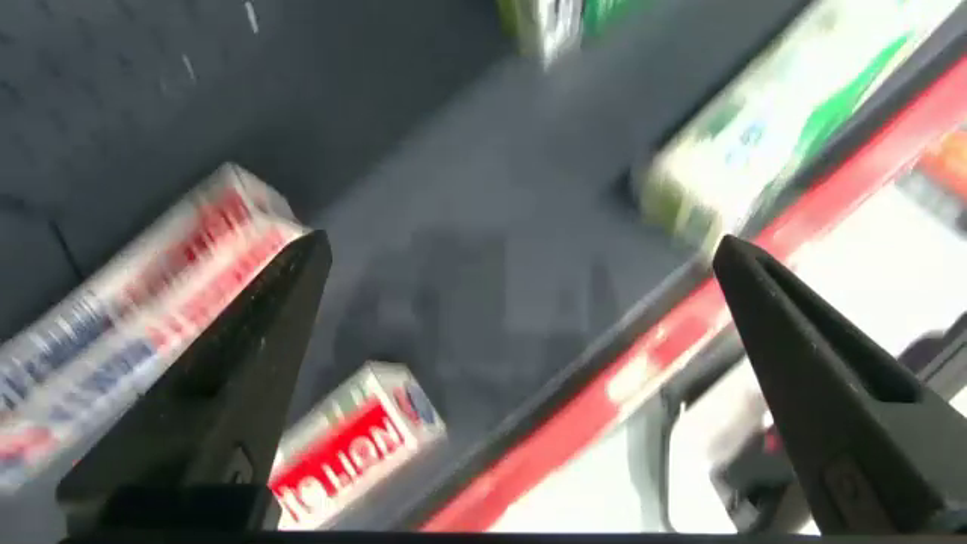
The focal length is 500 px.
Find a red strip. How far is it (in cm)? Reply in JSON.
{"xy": [934, 112], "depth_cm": 20.8}
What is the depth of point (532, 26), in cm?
24.3
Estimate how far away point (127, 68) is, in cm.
27.2
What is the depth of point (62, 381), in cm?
21.6
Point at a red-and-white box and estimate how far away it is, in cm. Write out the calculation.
Location: (373, 423)
Edges: (313, 410), (373, 487)
Apparent size = sqrt((373 - 313)^2 + (487 - 410)^2) = 98 px
True size ≈ 4.2 cm
Depth = focal length * true size / apparent size = 500 * 4.2 / 98 = 21.4 cm
